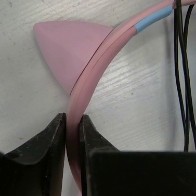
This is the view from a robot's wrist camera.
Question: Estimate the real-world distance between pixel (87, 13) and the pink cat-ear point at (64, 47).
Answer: around 3.4 cm

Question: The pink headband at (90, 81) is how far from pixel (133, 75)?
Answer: around 5.2 cm

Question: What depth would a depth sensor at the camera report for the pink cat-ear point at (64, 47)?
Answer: around 12.6 cm

